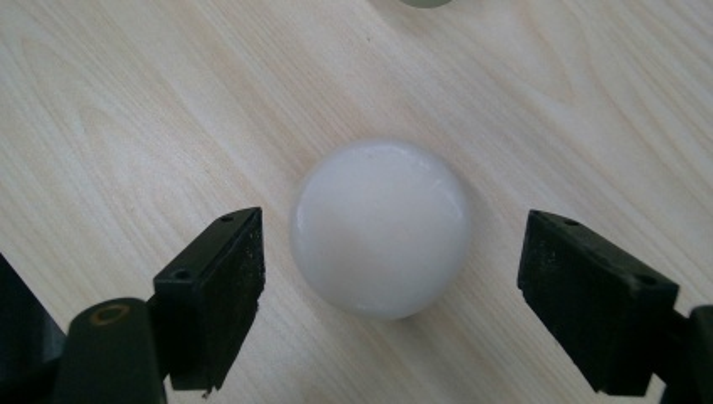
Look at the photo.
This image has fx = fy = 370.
### Quick check: width of the white ball? Tell me briefly.
0.062 m, roughly.

